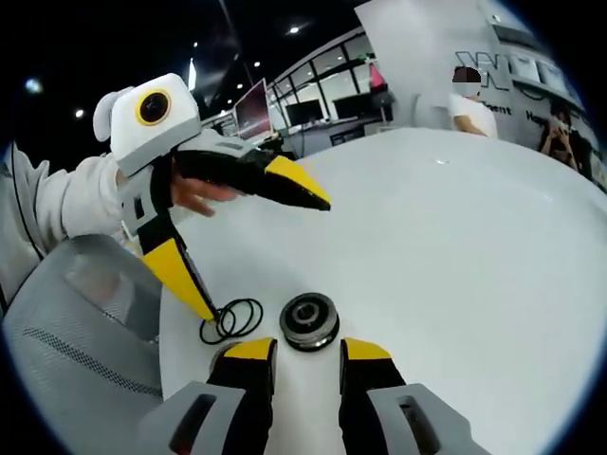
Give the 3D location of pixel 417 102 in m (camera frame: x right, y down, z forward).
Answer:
(1.017, -1.258, 1.286)

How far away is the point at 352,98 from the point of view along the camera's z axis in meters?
2.33

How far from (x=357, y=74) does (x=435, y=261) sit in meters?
3.43

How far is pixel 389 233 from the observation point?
0.684ft

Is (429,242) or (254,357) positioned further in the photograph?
(429,242)

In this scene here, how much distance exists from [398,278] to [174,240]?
0.17 meters

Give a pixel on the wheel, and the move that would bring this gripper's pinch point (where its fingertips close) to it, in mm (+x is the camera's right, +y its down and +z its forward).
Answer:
(310, 320), offset (-1, -8, 2)

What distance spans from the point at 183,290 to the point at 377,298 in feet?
0.47

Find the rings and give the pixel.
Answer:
[233,320]

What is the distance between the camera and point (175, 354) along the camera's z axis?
0.14m

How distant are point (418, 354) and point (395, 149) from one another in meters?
0.57

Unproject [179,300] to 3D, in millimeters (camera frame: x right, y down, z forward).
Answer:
(-165, 77, 215)

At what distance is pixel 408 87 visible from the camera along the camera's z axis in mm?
1332

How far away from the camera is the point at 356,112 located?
95.54 inches

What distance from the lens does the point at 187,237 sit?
1.281 ft

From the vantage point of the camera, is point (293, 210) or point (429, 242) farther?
point (293, 210)

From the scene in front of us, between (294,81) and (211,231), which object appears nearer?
(211,231)

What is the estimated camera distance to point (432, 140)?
530 millimetres

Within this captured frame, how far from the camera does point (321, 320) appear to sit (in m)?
0.13
